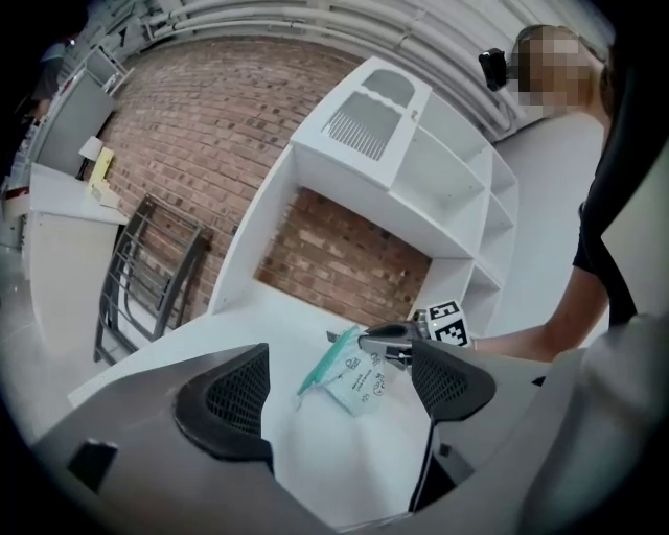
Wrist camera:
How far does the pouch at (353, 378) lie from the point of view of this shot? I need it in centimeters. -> 25.8 cm
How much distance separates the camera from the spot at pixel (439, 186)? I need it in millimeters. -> 643 mm
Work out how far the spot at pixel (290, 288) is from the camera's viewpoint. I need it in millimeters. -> 684 mm
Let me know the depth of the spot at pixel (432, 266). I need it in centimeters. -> 68.6 cm
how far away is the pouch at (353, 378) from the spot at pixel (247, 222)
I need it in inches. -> 16.6 in
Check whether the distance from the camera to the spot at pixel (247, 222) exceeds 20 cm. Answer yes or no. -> yes
